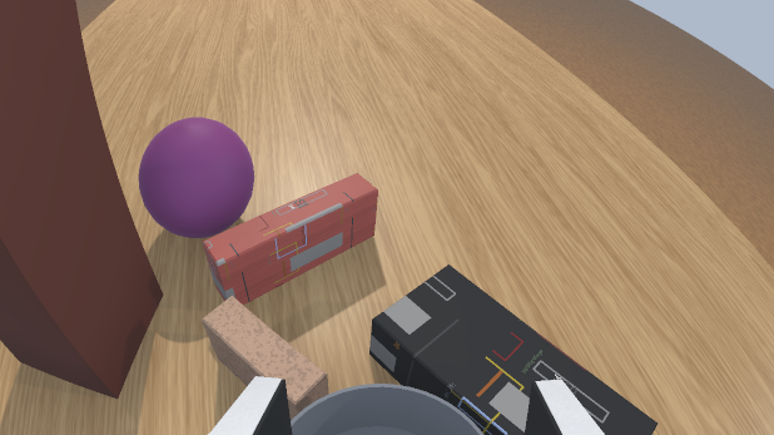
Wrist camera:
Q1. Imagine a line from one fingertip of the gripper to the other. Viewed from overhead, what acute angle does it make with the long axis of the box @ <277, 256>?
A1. 43 deg.

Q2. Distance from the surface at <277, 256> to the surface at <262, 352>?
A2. 61 millimeters.

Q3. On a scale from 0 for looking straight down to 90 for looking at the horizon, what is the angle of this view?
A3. 48 deg.

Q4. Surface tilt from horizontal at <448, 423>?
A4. 87 deg.

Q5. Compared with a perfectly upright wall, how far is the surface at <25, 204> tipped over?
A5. 0 deg.

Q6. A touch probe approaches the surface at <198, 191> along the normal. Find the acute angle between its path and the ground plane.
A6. 25 deg.

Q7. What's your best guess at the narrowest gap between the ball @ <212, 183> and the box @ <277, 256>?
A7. 17 millimeters.

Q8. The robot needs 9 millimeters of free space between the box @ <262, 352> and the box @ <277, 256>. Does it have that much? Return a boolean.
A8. True

